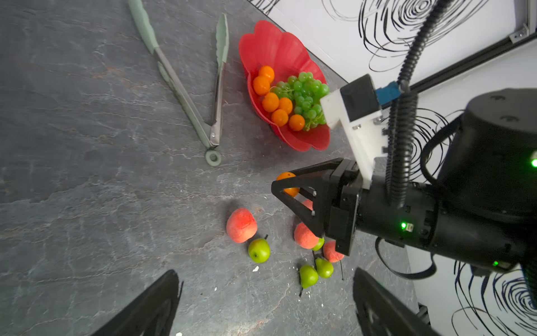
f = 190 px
Q1. gap between jaw tips and the peaches at (x=241, y=225)?
A1. 158 millimetres from the fingertips.

